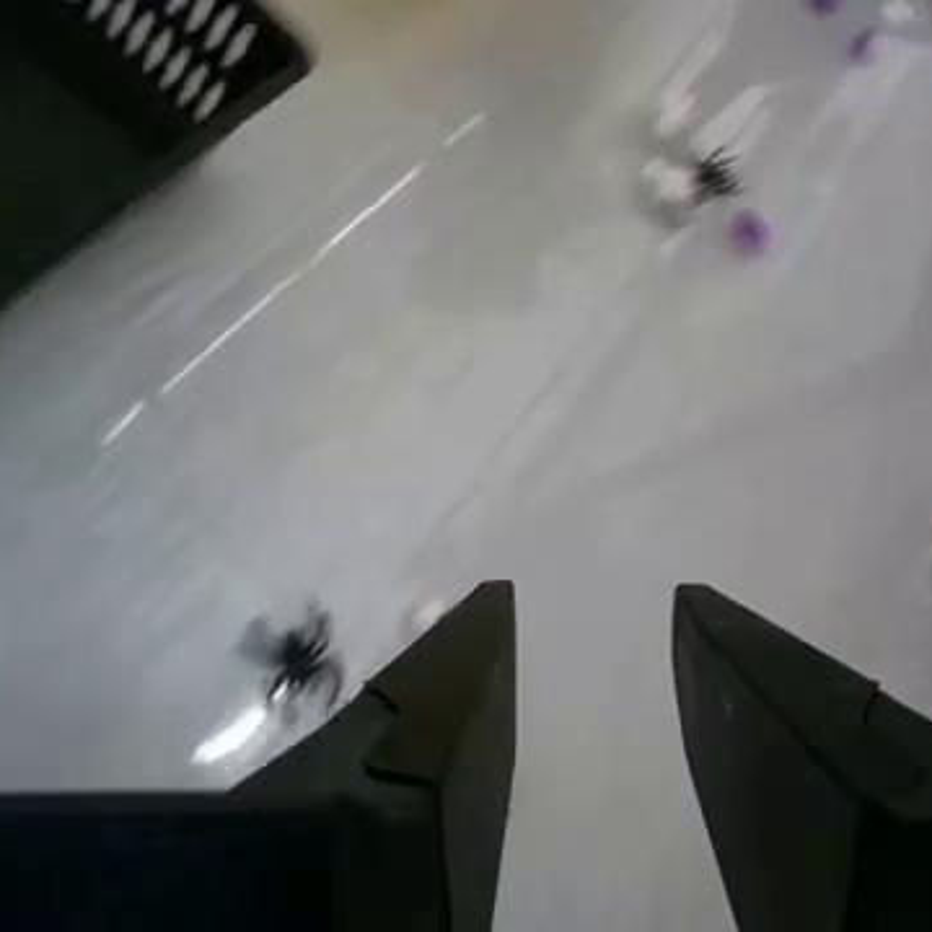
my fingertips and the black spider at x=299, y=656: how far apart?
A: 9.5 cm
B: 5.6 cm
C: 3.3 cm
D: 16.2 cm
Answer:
D
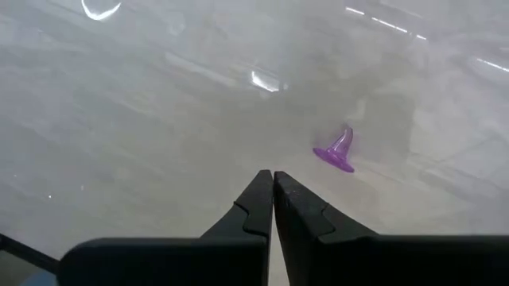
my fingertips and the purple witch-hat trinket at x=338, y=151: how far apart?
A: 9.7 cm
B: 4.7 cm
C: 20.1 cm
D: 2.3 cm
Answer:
B
